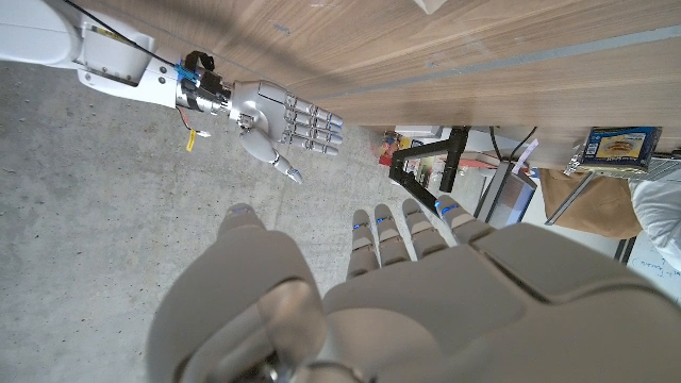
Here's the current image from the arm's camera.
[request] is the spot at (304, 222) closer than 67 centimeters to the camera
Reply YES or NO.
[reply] NO
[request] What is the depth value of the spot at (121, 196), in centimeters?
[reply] 66.1 centimeters
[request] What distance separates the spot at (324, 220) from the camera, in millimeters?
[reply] 1102 millimeters
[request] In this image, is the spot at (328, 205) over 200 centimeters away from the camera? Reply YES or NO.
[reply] NO
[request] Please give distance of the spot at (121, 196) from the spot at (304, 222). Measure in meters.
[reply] 0.600 meters
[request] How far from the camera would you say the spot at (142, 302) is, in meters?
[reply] 0.739 meters
